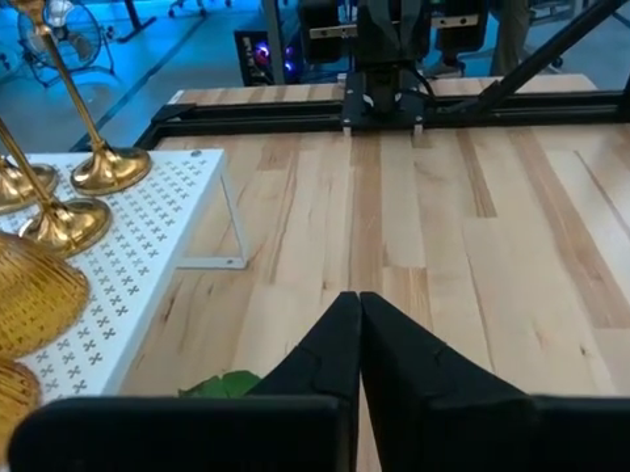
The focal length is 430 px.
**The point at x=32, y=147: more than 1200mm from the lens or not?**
Yes

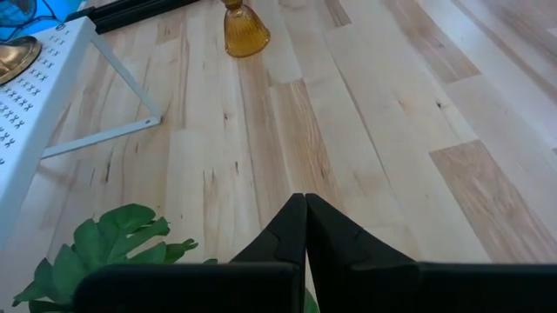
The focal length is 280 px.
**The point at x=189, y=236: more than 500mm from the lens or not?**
No

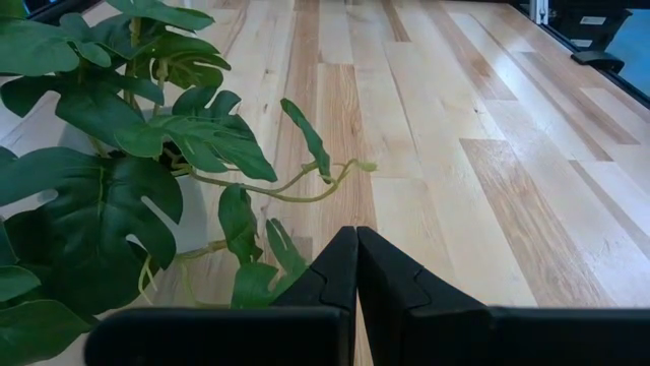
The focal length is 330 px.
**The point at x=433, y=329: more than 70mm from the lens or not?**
No

